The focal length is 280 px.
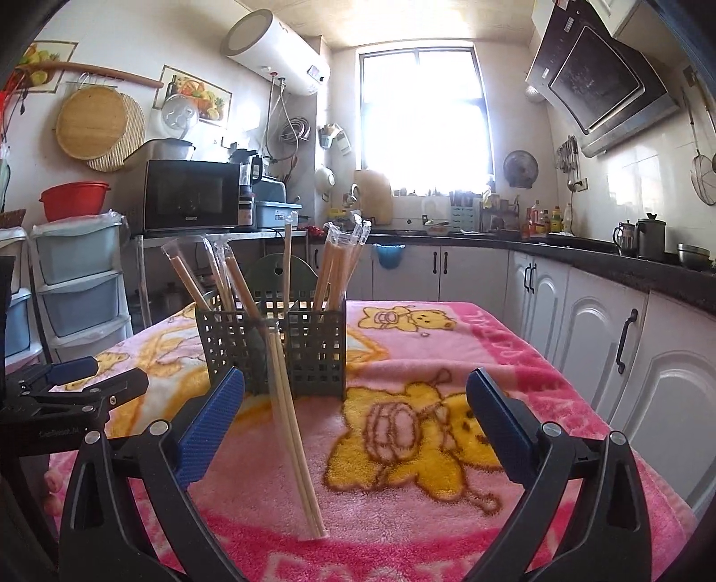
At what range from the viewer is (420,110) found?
6.494 ft

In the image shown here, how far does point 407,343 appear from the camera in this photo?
18.32 inches

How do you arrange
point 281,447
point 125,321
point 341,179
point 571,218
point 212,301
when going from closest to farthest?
1. point 281,447
2. point 212,301
3. point 125,321
4. point 571,218
5. point 341,179

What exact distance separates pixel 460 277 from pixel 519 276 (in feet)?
1.279

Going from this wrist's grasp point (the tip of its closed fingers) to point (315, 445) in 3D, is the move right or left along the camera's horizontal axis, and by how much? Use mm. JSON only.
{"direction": "left", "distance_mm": 38}

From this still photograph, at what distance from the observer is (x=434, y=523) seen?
0.446 feet

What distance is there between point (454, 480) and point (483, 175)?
2.271 metres

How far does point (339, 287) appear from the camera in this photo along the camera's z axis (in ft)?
0.884

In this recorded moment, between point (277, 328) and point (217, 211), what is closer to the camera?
point (277, 328)

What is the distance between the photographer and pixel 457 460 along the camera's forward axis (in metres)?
0.197

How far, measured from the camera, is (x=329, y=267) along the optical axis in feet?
0.844

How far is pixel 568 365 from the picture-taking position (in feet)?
1.906

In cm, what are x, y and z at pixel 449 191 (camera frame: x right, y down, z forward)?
(75.0, -81.5, 198.2)

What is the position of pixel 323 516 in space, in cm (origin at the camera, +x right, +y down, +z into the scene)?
(-2.2, 15.8, 14.8)

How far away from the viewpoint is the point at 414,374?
1.142 ft

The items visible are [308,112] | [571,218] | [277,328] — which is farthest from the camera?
[308,112]

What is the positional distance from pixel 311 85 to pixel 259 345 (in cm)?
217.9

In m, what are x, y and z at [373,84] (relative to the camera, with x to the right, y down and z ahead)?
(0.174, -2.004, 2.061)

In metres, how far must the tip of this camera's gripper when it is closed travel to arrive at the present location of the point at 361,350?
0.315

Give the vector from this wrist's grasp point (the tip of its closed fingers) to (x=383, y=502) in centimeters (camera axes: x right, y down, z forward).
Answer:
(2.0, 11.8, 3.1)

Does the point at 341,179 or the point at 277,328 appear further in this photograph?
the point at 341,179

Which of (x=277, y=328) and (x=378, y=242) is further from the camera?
(x=378, y=242)

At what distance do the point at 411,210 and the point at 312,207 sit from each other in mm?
783

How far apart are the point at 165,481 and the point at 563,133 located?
2.391 m

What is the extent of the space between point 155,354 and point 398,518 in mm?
457

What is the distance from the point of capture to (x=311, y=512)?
5.54 inches

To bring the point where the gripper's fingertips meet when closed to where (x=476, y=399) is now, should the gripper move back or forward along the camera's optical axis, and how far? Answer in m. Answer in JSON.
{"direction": "back", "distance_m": 0.033}
